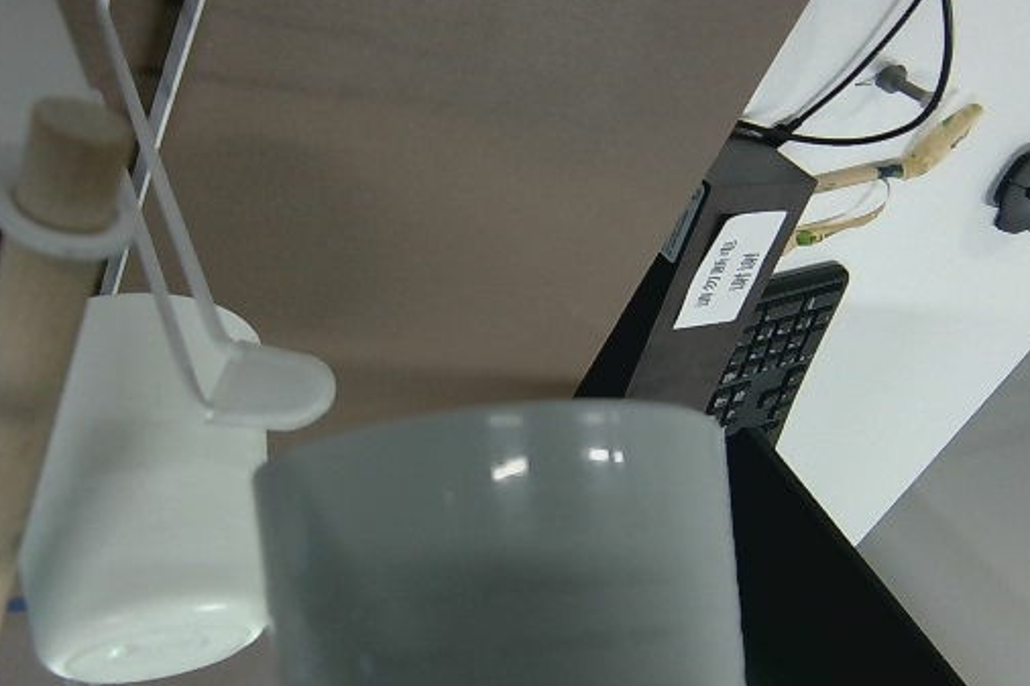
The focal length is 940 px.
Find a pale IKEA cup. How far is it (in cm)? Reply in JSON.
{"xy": [507, 607], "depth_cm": 11.3}
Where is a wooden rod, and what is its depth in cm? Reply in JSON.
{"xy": [78, 149], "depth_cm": 12.4}
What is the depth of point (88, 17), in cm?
27.5
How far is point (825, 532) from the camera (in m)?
0.488
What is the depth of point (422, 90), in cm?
34.6
